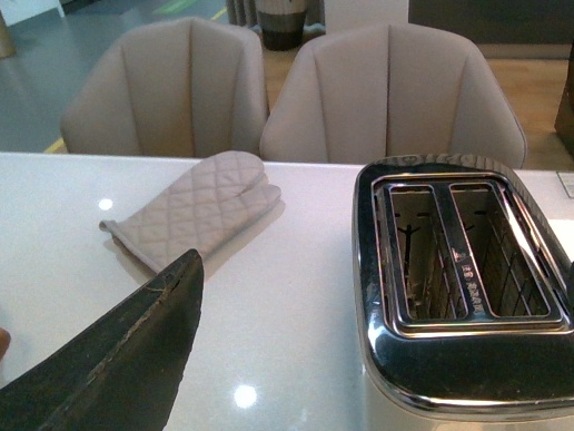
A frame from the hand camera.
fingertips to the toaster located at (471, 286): right by 7.5 cm; down by 14.9 cm; forward by 14.4 cm
